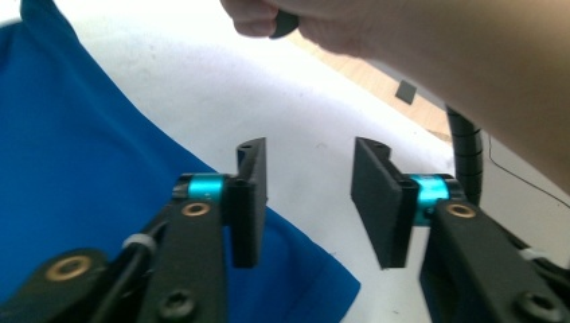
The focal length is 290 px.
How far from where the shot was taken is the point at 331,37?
15.2cm

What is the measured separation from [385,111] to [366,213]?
178 millimetres

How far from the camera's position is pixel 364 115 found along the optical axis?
0.250m

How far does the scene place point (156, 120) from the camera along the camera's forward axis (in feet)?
0.572

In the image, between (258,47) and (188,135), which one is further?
(258,47)

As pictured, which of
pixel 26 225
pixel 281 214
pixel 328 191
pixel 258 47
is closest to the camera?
pixel 26 225

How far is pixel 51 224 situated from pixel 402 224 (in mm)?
134

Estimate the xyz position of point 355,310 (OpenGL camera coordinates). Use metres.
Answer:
(0.034, -0.071, -0.139)

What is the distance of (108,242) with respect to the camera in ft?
0.379

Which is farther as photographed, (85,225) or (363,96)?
(363,96)

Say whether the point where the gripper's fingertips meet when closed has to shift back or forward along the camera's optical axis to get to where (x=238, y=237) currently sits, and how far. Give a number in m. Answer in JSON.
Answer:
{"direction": "back", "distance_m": 0.029}

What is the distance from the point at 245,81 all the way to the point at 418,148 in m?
0.152

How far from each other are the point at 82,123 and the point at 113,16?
0.404 feet

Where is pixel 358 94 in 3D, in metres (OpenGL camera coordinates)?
(0.067, 0.062, -0.269)

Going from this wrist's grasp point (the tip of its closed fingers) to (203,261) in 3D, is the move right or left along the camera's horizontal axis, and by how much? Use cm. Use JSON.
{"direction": "left", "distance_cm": 2.5}

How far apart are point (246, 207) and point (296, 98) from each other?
0.544 ft

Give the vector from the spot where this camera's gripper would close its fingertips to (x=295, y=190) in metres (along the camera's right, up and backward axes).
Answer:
(-0.004, -0.010, -0.060)

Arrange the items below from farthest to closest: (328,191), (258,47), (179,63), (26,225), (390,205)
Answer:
1. (258,47)
2. (179,63)
3. (328,191)
4. (26,225)
5. (390,205)

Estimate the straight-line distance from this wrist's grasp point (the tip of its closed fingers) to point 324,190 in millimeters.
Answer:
70

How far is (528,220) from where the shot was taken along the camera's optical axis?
1285 millimetres

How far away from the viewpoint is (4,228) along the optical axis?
4.43 inches

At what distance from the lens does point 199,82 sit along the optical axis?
0.686 ft

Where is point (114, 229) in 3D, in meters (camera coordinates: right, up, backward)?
(-0.073, -0.029, -0.125)

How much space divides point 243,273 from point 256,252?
4.8cm

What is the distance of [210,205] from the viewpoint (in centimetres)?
7.4

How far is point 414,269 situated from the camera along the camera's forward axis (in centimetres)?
16.4

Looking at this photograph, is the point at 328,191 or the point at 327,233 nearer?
the point at 327,233
